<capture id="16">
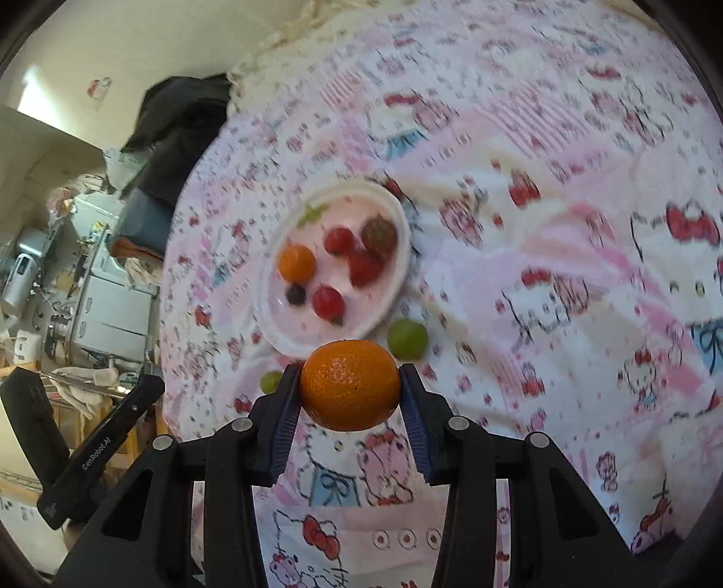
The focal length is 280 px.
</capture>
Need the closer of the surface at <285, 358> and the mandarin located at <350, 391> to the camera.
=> The mandarin located at <350, 391>.
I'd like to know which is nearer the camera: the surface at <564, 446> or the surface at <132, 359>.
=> The surface at <564, 446>.
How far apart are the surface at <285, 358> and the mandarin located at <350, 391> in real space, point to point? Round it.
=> ~21cm.
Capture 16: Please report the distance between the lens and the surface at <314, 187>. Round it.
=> ~33cm.
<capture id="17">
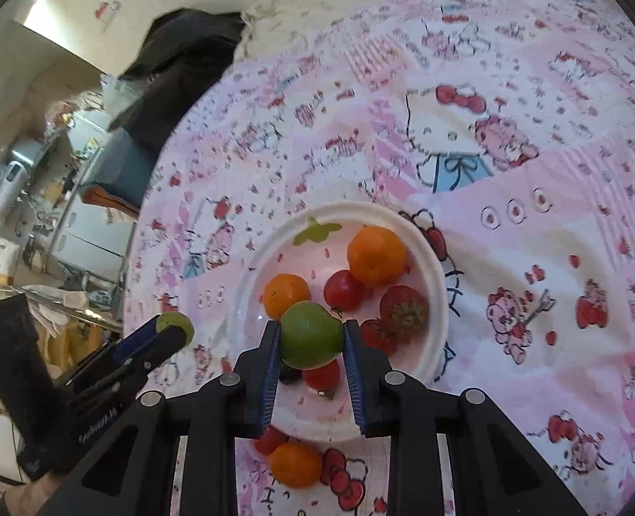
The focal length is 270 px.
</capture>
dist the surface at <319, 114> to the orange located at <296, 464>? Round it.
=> ~38cm.
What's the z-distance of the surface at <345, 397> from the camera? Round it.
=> ~19cm.
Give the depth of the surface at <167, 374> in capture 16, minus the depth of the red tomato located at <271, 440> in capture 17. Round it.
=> 24cm.
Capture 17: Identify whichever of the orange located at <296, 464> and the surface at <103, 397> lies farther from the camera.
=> The orange located at <296, 464>.
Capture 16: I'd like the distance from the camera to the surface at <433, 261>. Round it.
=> ~22cm.
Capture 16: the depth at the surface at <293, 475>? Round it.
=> ~22cm.
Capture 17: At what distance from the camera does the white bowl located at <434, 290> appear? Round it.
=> ~17cm.
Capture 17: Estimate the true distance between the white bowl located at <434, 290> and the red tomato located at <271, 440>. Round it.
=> ~18cm.
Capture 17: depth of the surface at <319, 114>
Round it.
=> ~32cm.
